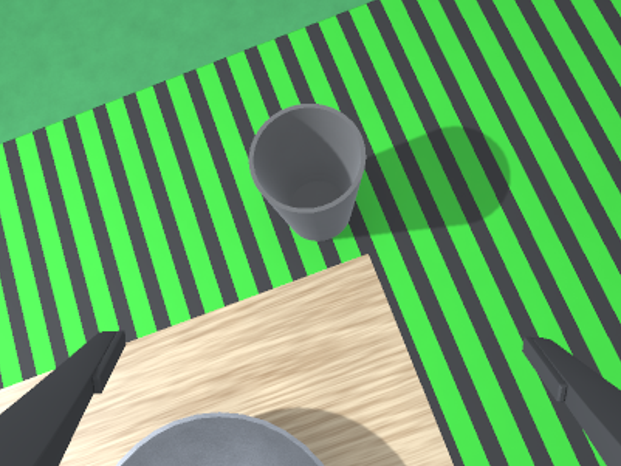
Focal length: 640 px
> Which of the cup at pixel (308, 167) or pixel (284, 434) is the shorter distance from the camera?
Pixel (284, 434)
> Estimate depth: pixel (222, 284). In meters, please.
0.508m
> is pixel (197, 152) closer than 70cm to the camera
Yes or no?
Yes
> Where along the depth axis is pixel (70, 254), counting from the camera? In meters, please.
0.525m
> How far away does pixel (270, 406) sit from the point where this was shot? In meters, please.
0.479m
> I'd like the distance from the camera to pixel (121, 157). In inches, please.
21.5in
